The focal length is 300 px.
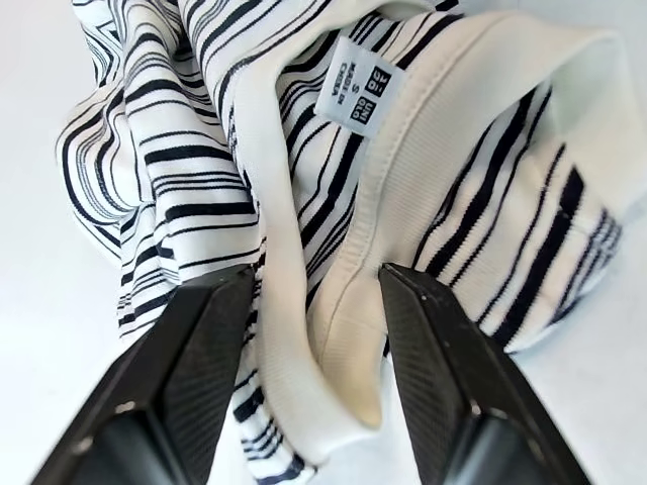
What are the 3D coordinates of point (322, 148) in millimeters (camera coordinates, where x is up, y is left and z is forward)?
(37, 1, 101)

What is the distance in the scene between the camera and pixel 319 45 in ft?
0.33

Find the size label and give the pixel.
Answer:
(360, 95)

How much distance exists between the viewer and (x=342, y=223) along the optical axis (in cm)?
9.9

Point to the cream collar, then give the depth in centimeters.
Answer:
[403, 182], 9.0 centimeters

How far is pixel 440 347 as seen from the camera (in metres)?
0.06

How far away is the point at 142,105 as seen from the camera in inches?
4.18

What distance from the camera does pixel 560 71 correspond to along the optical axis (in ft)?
0.28

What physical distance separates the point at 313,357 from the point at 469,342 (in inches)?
1.80

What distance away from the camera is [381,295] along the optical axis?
96 millimetres

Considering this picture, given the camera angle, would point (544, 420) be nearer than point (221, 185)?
Yes

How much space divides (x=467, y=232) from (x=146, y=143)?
0.11 meters

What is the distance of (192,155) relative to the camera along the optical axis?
0.10 meters

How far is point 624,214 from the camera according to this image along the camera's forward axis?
0.09 m

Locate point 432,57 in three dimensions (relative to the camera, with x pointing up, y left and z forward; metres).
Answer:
(0.056, -0.029, 0.084)

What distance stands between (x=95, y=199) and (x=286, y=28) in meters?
0.10

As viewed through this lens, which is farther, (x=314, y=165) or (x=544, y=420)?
(x=314, y=165)

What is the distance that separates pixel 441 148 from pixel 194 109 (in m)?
0.09
